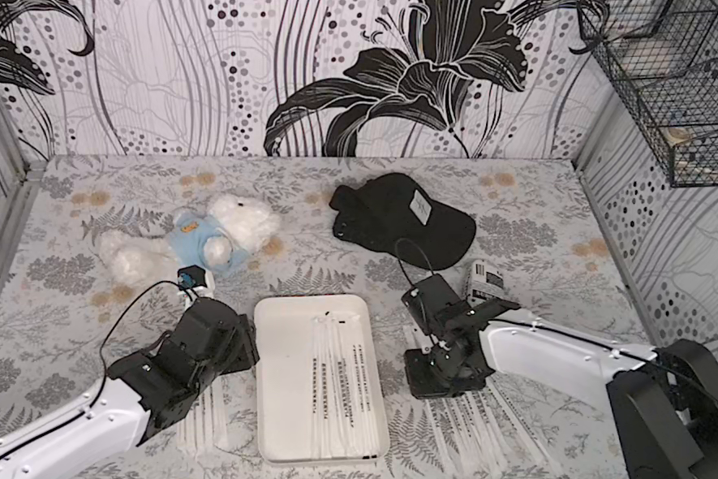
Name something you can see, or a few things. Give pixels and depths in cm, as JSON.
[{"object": "black baseball cap", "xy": [393, 214], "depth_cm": 107.4}]
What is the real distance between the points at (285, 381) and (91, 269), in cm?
41.2
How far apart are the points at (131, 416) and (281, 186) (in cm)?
70.9
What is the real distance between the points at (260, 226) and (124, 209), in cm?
31.4
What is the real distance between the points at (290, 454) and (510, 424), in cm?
33.4
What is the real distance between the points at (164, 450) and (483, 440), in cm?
46.7
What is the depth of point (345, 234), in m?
1.112
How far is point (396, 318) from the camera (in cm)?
100.8
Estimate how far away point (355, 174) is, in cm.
122.9
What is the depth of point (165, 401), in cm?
59.5
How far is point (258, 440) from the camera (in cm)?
87.8
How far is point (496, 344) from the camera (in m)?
0.648
